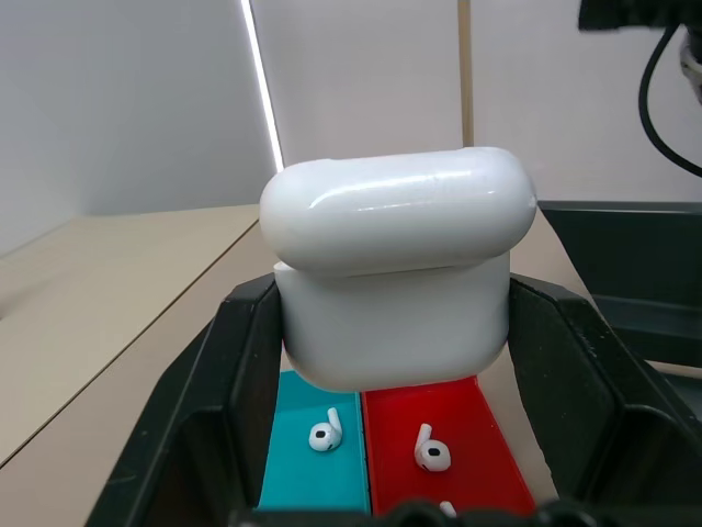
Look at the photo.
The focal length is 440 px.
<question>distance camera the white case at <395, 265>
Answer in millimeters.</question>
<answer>80</answer>
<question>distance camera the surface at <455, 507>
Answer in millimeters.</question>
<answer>197</answer>
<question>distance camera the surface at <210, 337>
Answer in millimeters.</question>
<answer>71</answer>
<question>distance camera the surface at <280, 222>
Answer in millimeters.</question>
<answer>76</answer>
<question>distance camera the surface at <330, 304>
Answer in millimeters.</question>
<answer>88</answer>
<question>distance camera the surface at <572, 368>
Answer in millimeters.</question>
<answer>68</answer>
